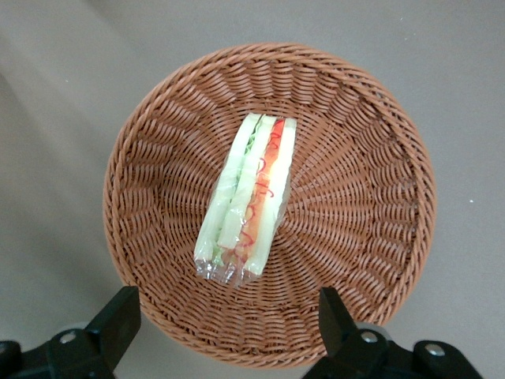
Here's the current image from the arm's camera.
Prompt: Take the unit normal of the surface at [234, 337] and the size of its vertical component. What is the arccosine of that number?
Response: approx. 57°

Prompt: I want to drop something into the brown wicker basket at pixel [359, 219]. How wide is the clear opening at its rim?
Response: approx. 0.271 m

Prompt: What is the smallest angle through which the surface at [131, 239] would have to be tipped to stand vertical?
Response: approx. 29°

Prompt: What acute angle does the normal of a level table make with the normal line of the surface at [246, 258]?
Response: approx. 35°

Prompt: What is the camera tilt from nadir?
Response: approx. 8°

